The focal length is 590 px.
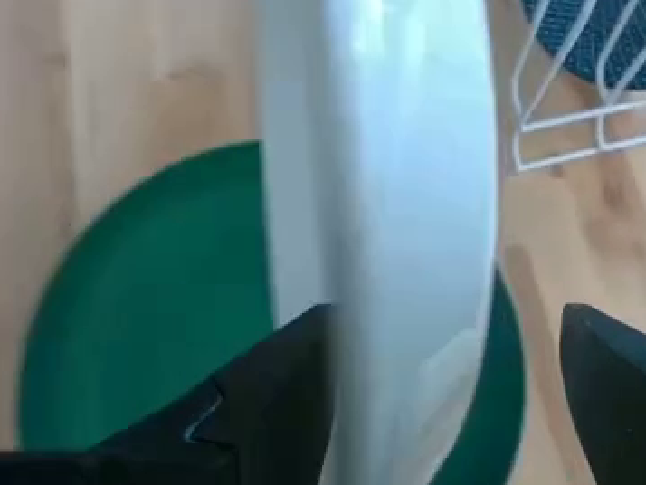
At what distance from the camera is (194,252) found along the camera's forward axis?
0.331 m

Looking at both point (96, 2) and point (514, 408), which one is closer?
point (514, 408)

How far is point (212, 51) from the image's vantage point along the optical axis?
1.290 ft

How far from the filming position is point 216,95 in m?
0.384

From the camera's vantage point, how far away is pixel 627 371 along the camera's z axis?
2.96 inches

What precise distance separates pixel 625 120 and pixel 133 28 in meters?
0.348

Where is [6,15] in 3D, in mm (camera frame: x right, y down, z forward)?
(-191, -139, 388)

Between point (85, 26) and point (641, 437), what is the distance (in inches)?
15.89

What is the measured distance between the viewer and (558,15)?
15.41 inches

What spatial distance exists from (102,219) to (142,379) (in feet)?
0.275

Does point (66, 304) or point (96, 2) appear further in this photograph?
point (96, 2)

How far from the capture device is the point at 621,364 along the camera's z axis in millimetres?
77

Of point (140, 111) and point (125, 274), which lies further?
point (140, 111)

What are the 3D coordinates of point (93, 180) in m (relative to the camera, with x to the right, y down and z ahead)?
(-0.130, -0.036, 0.361)

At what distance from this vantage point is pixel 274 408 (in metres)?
0.071

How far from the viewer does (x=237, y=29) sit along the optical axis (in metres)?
0.400

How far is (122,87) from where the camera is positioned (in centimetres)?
38.0

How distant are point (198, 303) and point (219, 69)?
6.16 inches

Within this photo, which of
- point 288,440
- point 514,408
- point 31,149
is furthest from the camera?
point 31,149

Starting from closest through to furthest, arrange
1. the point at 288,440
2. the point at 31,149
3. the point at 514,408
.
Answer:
the point at 288,440 < the point at 514,408 < the point at 31,149

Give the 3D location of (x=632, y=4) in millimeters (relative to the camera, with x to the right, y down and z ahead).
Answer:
(188, -145, 330)

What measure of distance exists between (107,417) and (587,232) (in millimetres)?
306

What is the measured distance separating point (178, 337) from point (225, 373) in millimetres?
254
